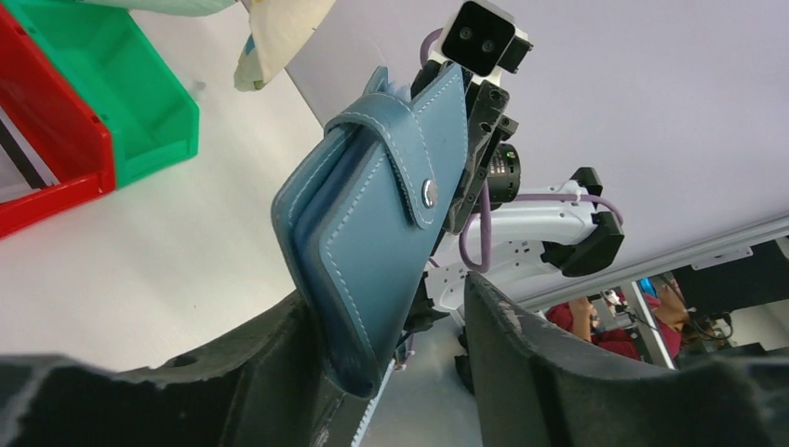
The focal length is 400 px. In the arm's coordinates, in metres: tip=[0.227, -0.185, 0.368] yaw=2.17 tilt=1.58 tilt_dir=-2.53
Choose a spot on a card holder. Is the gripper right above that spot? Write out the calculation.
Card holder: at (360, 207)
Where the gripper would land: (48, 431)
Gap right in the image ≈ -0.044 m, ignoring height (the point only appears right of the landing spot because of the viewpoint)
Gap up in the image ≈ -0.013 m, ignoring height (the point only appears above the landing spot because of the viewpoint)
Image right, in the arm's axes = (cos(yaw), sin(yaw)) = (cos(2.17), sin(2.17)) = (-0.564, 0.826)
Image up, in the arm's axes = (-sin(yaw), cos(yaw)) = (-0.826, -0.564)
Move = gap right × image right + gap up × image up = -0.044 × (-0.564, 0.826) + (-0.013) × (-0.826, -0.564) = (0.036, -0.029) m
Target = tip + move = (0.227, -0.185) + (0.036, -0.029) = (0.263, -0.214) m
Length of the move = √(0.036² + (-0.029)²) = 0.046 m
Lined up (within 0.02 m)? 0.046 ≥ 0.02, so no
